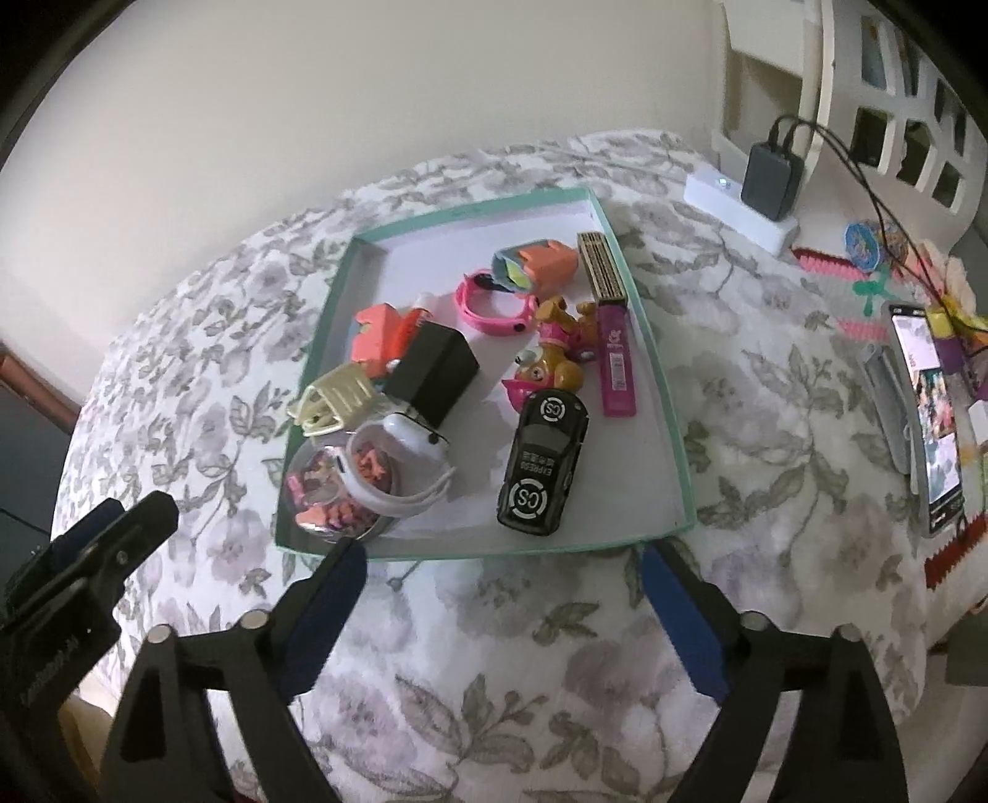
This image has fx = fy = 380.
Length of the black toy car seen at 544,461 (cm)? Probably 7.2 cm.
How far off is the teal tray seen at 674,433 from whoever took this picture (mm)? About 184 mm from the camera.
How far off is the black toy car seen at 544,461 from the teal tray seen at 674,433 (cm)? About 7.3 cm apart.
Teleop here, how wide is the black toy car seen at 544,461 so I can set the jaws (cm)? Around 3.2 cm, I'd say.
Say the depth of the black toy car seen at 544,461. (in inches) The camera is 6.8 in from the black toy car seen at 544,461.
